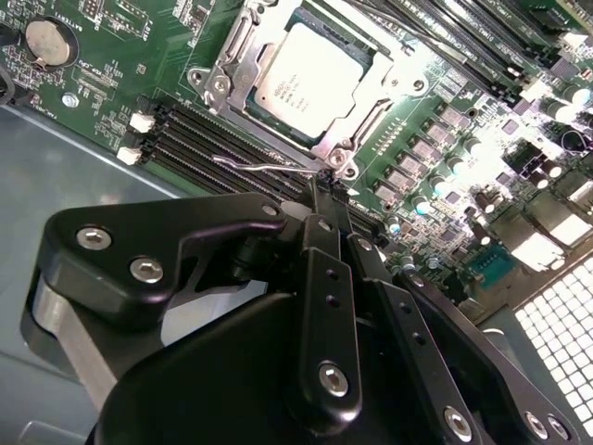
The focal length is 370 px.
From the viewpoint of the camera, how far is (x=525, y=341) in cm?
19.1

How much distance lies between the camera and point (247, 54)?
16.9 centimetres

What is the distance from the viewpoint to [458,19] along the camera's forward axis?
0.529ft

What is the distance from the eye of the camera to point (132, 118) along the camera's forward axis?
0.576ft

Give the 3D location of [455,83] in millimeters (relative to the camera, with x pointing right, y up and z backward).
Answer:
(78, 67, -177)

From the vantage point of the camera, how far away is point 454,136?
7.54 inches

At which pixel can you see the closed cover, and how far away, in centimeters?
[243, 51], 16.9 centimeters

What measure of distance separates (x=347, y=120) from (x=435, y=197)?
0.071m

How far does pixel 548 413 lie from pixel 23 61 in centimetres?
25.1

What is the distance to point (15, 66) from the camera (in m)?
0.183

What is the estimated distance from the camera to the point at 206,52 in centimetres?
17.6

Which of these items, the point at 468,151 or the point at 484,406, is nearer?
the point at 484,406

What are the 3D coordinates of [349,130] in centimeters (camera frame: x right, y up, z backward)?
(2.8, 4.6, -18.5)

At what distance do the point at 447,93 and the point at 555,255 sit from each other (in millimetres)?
103

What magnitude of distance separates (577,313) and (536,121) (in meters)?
0.097

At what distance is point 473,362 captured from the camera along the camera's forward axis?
0.095 metres

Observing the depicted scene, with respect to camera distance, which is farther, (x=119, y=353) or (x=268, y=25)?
(x=268, y=25)

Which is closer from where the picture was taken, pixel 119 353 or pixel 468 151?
pixel 119 353

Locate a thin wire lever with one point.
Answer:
(266, 167)
